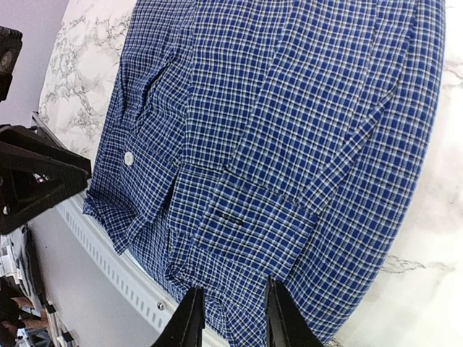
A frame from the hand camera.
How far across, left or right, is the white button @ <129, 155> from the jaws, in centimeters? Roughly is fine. 9 left
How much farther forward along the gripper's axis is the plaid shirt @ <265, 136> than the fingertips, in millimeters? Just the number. 84
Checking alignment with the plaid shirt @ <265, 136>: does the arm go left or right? right
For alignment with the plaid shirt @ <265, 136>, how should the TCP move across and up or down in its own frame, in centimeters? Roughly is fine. 2 right, then 4 up
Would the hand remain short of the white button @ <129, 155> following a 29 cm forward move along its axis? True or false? False
